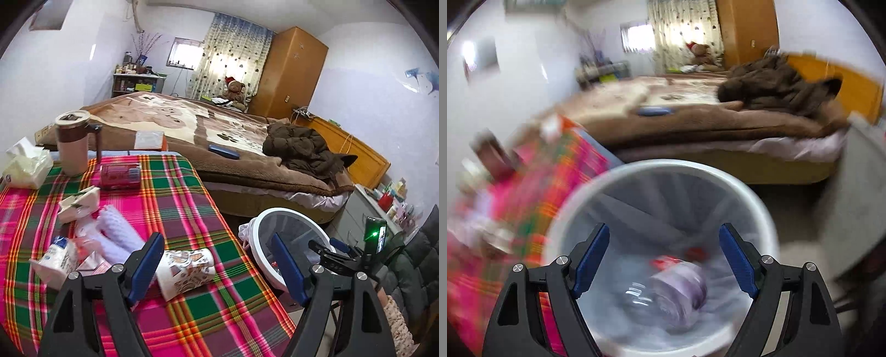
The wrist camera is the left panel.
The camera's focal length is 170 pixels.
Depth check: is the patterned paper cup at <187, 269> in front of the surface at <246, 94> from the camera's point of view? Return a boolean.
True

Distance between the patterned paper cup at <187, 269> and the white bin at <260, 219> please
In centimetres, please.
21.7 cm.

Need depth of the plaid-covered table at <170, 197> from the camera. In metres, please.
0.335 m.

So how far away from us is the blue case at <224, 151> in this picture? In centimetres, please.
75.6 cm.

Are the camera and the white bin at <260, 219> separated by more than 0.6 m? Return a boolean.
False

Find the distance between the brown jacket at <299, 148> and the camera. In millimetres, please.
865 mm.

